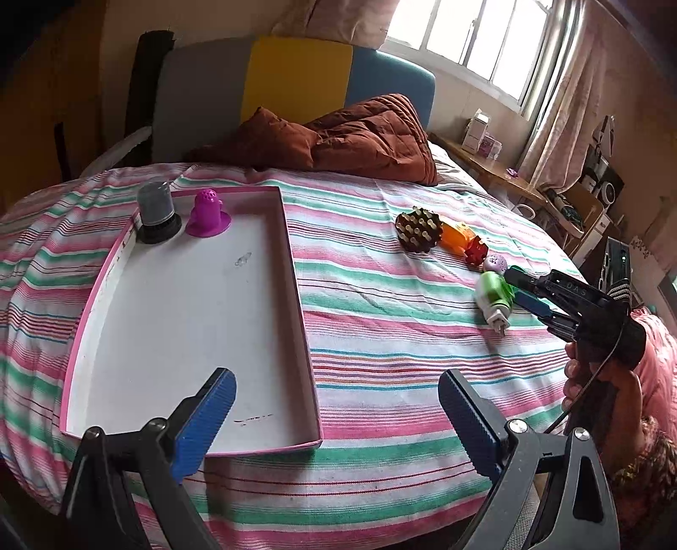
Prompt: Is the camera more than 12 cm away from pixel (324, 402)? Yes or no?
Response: Yes

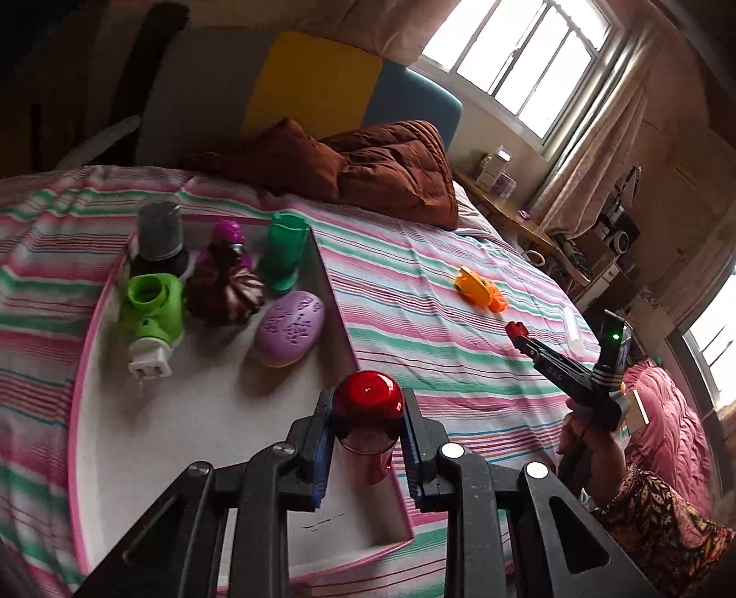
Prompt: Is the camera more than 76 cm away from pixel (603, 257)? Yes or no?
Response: Yes

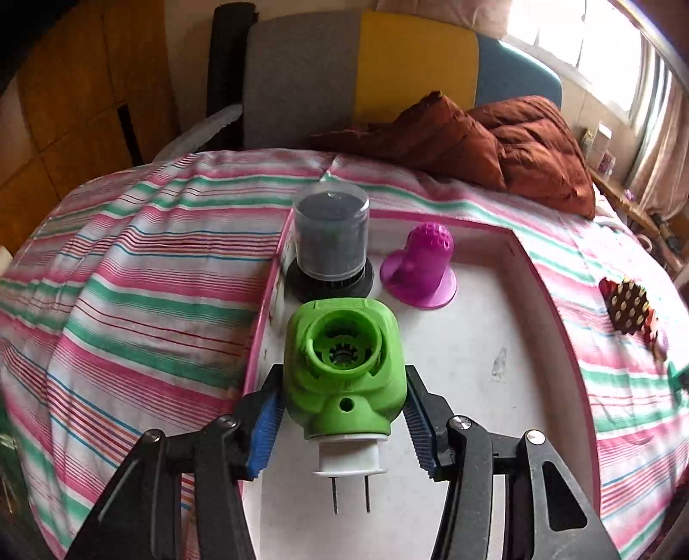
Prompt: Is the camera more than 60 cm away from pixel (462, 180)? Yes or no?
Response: No

